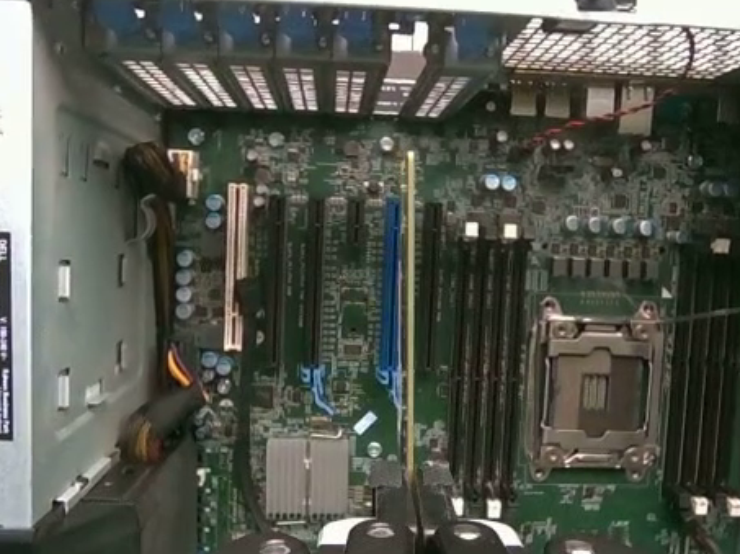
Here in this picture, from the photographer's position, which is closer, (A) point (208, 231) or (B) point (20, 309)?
(B) point (20, 309)

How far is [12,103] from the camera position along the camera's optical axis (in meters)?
0.192

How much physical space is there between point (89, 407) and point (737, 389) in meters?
0.335

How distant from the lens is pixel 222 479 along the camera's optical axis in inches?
13.74

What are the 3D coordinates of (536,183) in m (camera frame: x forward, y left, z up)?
(0.348, -0.090, 0.050)

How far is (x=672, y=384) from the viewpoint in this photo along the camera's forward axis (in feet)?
1.173

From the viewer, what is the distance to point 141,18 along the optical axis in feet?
0.732

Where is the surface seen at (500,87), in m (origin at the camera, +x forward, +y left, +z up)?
(0.320, -0.065, 0.094)

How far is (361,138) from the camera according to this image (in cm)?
34.2

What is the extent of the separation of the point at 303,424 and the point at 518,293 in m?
0.137

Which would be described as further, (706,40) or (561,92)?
(561,92)

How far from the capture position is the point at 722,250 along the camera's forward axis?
336 millimetres

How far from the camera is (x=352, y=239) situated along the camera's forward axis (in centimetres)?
33.7

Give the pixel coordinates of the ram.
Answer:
(410, 306)

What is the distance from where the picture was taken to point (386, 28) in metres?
0.231

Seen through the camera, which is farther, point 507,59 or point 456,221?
point 456,221

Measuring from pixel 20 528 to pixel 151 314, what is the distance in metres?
0.143

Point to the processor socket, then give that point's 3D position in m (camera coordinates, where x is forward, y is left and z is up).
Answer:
(595,388), at (0.353, -0.124, -0.061)

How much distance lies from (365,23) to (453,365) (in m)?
0.192
